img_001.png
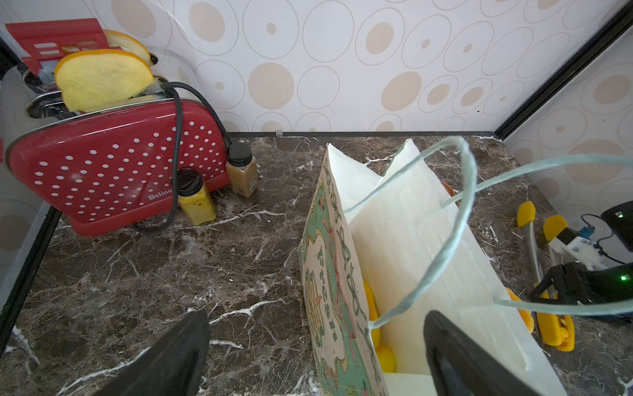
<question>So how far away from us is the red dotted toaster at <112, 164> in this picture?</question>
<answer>11.8 inches</answer>
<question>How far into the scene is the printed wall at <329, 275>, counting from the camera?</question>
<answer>8.4 inches</answer>
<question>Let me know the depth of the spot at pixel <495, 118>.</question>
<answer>28.1 inches</answer>
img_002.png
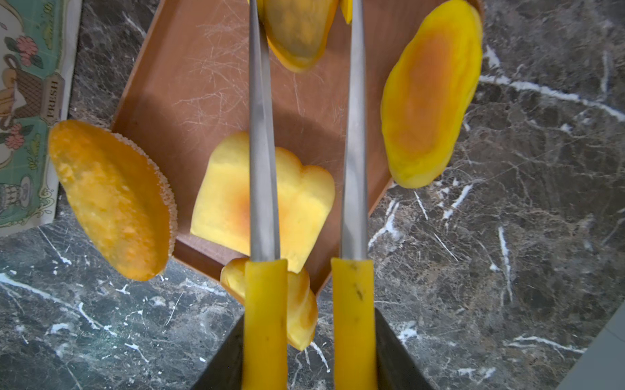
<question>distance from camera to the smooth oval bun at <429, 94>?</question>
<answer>6.3 inches</answer>
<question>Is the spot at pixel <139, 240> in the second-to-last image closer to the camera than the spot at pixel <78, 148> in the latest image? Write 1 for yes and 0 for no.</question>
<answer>0</answer>
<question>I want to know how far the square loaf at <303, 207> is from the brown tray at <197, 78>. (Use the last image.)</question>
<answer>5.3 inches</answer>
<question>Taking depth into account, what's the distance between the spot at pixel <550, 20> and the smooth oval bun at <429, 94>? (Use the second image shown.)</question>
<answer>5.7 inches</answer>
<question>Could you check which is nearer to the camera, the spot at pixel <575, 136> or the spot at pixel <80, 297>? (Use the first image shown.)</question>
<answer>the spot at pixel <80, 297></answer>
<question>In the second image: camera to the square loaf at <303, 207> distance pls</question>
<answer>6.4 inches</answer>
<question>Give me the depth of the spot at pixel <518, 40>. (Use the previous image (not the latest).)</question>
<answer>20.2 inches</answer>
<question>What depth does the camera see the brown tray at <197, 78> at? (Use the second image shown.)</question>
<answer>7.3 inches</answer>
